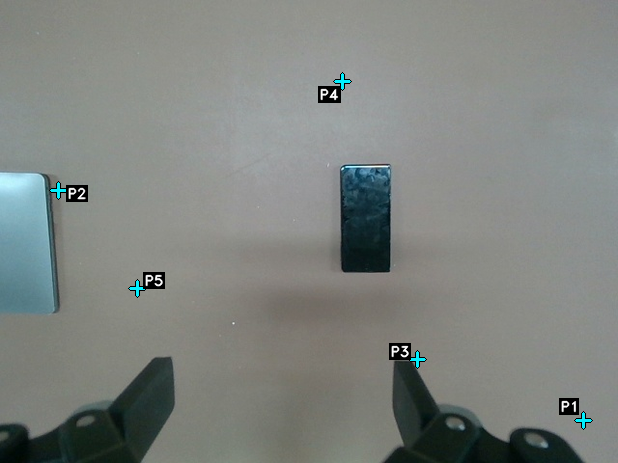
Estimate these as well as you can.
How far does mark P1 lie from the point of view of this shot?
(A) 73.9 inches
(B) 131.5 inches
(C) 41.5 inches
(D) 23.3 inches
(D)

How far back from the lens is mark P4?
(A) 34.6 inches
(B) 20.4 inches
(B)

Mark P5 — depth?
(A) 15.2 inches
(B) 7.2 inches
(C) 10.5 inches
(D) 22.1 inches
(D)

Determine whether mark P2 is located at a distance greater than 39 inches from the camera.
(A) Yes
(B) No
(B)

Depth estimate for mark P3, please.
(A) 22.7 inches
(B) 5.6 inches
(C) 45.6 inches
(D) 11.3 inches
(A)

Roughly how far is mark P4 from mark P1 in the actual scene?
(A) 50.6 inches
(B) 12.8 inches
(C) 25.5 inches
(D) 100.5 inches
(C)

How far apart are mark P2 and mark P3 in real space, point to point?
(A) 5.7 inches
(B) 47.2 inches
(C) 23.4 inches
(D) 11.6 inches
(C)

